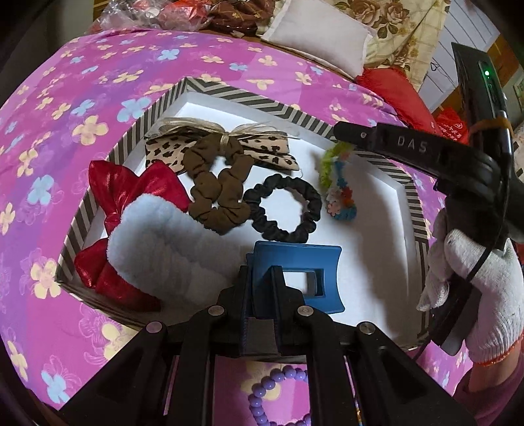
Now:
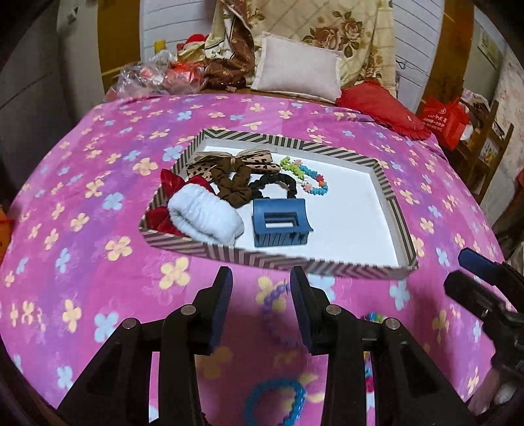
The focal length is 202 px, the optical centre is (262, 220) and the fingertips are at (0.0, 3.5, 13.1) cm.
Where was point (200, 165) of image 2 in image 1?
[168, 140]
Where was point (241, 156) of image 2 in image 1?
[240, 135]
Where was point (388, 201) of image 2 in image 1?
[417, 242]
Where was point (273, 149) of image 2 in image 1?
[293, 132]
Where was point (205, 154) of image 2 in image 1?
[180, 123]
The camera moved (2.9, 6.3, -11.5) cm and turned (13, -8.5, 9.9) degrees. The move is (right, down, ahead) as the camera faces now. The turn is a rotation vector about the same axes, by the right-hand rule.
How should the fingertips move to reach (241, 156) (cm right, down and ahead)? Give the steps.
Match in image 1: (240, 135)
Lens distortion: small
Corrected for the turn = (240, 135) rotated by (-13, 8.5, -9.9) degrees = (261, 187)
Parallax in y = 187 - 156 = 31 px
Pixels from centre = 187 - 220 = -33 px
Depth = (focal length * move down - pixels from centre * move ahead) / parallax = (202 * 6.3 - (-33) * (-11.5)) / 31 = (1272.6 - 379.5) / 31 = 893.1 / 31 = 28.8 cm
Right of the camera: about -3.0 cm
Down from the camera: about -9.4 cm
From the fingertips = (right, down, depth) - fingertips = (-3.0, -9.4, 28.8) - (0.0, 3.5, 13.1) = (-3.0, -12.9, 15.7) cm
Would the fingertips close on that exact spot? no
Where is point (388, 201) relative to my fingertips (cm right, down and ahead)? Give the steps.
Match in image 1: (417, 242)
Lens distortion: too large to triangulate
Estimated depth: about 27.6 cm
Right of the camera: about 20.2 cm
Down from the camera: about -3.0 cm
From the fingertips = (right, down, depth) - fingertips = (20.2, -3.0, 27.6) - (0.0, 3.5, 13.1) = (20.2, -6.5, 14.5) cm
Would the fingertips close on that exact spot? no
